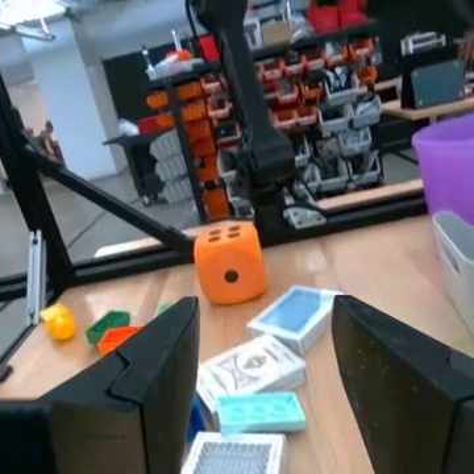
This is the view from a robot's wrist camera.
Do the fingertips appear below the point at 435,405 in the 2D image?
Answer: No.
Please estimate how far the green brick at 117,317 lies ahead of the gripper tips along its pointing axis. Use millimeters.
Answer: I'd say 354 millimeters.
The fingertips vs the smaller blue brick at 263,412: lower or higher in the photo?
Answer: The fingertips are higher in the photo.
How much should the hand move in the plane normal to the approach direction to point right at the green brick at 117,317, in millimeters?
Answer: Move the gripper 140 millimeters left and 216 millimeters down.
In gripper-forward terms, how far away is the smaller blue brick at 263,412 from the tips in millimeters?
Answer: 159 millimeters ahead.
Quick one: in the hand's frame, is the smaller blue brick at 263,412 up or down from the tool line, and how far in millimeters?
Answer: Offset is 181 millimeters down.
